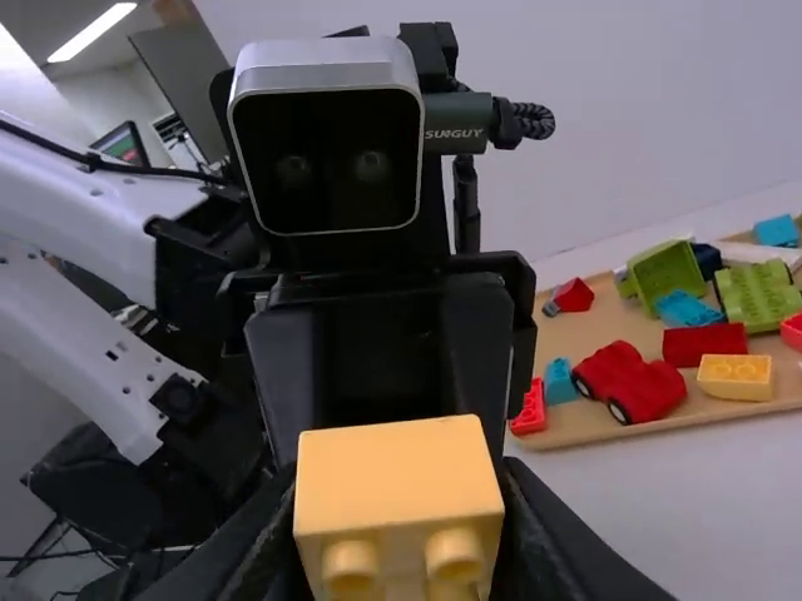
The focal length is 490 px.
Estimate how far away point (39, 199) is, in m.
0.252
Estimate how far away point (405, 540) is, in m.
0.075
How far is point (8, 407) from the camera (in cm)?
211.9
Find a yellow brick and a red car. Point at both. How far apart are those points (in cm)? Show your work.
Yellow brick: pixel (734, 377), depth: about 38.5 cm
Red car: pixel (642, 388), depth: about 41.4 cm
Difference in the image plane: about 6.1 cm
Depth difference = 41.4 - 38.5 = 2.9 cm
Straight-line distance = sqrt(difference in the image plane^2 + depth difference^2) = sqrt(6.1^2 + 2.9^2) = 6.8 cm
